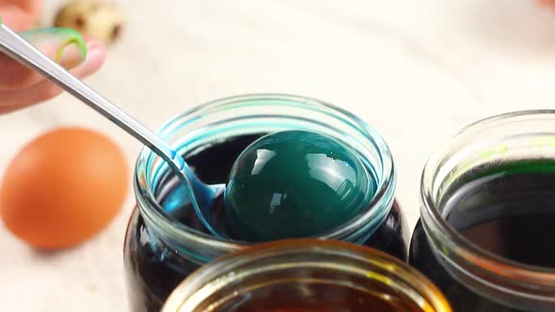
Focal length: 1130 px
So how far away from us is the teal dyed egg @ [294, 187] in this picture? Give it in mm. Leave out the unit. 368
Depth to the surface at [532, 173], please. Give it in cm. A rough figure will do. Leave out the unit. 39
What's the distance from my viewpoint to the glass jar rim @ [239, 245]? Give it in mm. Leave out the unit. 340
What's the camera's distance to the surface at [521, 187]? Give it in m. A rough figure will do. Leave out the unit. 0.38
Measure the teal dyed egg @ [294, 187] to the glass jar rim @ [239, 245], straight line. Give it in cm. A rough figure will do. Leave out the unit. 4
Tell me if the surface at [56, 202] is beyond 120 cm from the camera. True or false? False.
